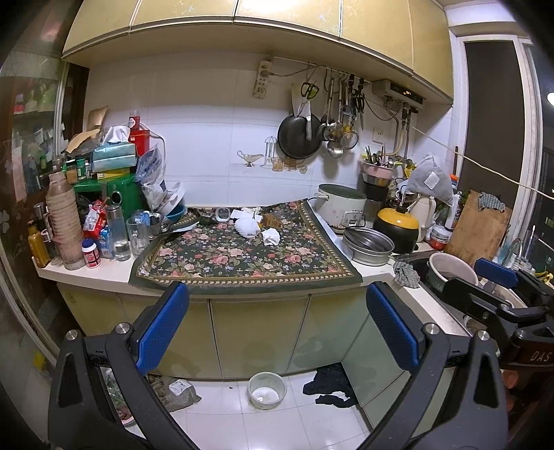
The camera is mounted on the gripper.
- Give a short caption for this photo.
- A robot gripper reaches into a cluttered kitchen with white tiled walls and a patterned cloth on the counter.
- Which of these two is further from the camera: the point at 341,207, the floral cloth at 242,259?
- the point at 341,207
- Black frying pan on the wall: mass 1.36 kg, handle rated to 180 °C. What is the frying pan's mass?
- 1.36 kg
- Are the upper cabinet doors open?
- No, they're closed.
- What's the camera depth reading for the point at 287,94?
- 87.8 cm
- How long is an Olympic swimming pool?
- 50 meters
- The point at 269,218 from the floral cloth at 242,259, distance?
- 31.2 cm
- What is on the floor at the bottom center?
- It is a round, white bowl or basin.
